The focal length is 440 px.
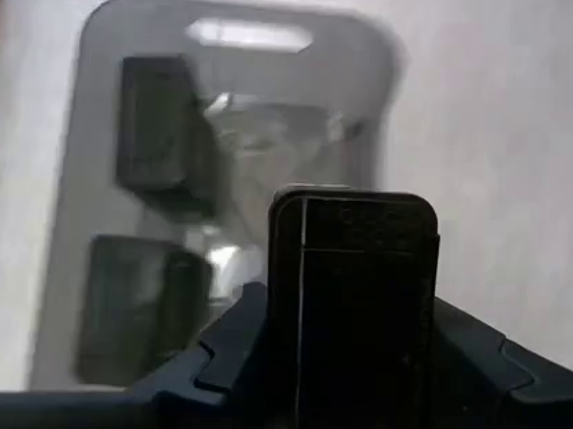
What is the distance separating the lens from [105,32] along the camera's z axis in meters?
0.181

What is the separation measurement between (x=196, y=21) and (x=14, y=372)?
20.7 cm

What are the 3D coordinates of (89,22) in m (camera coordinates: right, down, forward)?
(-0.079, -0.077, 0.180)

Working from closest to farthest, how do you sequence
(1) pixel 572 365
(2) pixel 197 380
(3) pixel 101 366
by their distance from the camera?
1. (2) pixel 197 380
2. (3) pixel 101 366
3. (1) pixel 572 365

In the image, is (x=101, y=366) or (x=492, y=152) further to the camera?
(x=492, y=152)

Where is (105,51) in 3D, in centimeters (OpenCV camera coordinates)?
(-7.3, -6.6, 18.1)

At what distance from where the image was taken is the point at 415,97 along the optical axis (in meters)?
0.273

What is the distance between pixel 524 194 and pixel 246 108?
0.574ft

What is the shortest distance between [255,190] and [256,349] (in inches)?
7.39

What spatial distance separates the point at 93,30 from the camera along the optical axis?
18.0 centimetres

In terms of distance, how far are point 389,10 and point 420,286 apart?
25.4 centimetres

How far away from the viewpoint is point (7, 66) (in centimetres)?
26.5

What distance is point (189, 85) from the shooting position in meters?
0.178

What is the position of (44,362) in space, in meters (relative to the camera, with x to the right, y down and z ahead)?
(-0.092, 0.056, 0.166)

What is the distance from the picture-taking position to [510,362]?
0.211 ft

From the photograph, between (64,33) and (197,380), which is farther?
(64,33)

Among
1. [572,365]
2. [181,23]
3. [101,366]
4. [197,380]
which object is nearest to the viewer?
[197,380]

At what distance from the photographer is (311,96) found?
0.810 ft

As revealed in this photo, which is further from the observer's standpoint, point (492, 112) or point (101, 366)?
point (492, 112)

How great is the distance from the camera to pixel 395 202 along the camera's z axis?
7.4 cm

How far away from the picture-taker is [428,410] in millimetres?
80

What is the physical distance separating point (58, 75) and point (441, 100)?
231mm

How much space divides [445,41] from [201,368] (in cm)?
27.6
